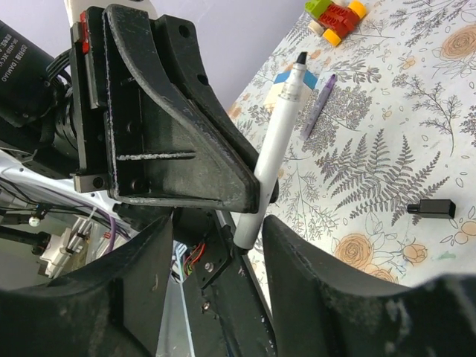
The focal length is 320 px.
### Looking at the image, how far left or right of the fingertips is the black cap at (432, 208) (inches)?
right by 6.8

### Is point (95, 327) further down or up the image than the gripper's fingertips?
down

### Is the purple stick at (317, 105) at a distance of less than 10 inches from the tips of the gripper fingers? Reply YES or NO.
NO

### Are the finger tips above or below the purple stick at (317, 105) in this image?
below

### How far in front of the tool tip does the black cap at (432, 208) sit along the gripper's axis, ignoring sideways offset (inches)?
2.6

